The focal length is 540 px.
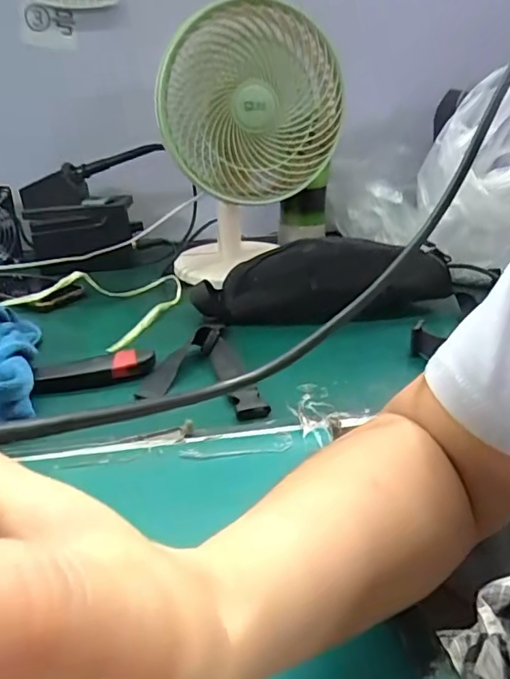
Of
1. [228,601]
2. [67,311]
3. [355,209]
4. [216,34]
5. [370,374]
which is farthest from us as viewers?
[355,209]

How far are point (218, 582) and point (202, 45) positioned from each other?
606 mm

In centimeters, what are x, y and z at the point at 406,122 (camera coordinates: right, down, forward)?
(26.3, -37.7, 93.1)

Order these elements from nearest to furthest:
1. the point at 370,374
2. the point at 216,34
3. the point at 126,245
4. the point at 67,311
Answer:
the point at 370,374
the point at 216,34
the point at 67,311
the point at 126,245

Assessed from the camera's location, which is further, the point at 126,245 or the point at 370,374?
the point at 126,245

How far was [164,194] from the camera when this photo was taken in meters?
0.905

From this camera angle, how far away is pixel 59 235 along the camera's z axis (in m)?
0.810

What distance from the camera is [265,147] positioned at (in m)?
0.665

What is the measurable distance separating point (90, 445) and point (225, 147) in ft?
1.309

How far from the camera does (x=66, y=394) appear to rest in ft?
1.640

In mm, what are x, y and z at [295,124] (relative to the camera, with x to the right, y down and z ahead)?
(50, -266, 661)

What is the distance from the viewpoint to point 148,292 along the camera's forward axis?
0.732 m

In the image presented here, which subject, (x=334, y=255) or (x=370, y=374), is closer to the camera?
(x=370, y=374)

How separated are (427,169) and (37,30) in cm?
61.0

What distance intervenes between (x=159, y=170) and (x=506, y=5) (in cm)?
69.9

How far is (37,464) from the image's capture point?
40.3 centimetres

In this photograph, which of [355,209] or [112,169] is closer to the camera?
[112,169]

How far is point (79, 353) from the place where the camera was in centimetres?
65.7

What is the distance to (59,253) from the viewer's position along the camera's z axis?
84.1 centimetres

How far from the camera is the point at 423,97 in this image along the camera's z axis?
93.4 centimetres

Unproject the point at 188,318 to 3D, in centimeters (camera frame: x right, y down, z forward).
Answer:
(-7.8, -2.4, 63.1)

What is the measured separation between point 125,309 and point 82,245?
202mm

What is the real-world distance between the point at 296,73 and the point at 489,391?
1.748ft
